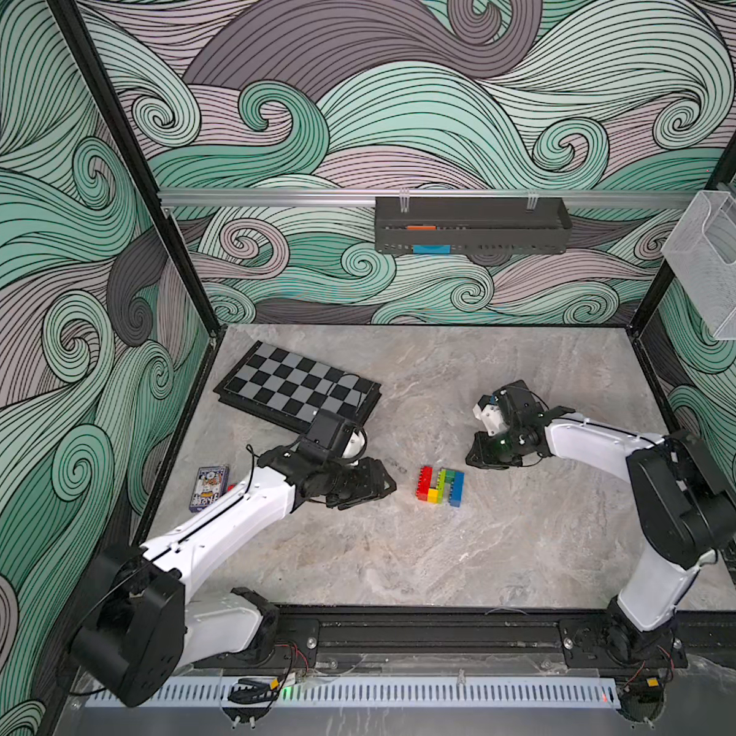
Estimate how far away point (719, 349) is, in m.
0.964
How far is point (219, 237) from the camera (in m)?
1.068
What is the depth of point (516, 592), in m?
0.806
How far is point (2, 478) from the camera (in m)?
0.619
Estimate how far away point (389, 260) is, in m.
1.126
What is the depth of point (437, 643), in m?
0.762
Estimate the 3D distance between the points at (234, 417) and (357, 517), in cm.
39.1
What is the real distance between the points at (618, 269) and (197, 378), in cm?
113.4
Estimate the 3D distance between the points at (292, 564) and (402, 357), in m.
0.555
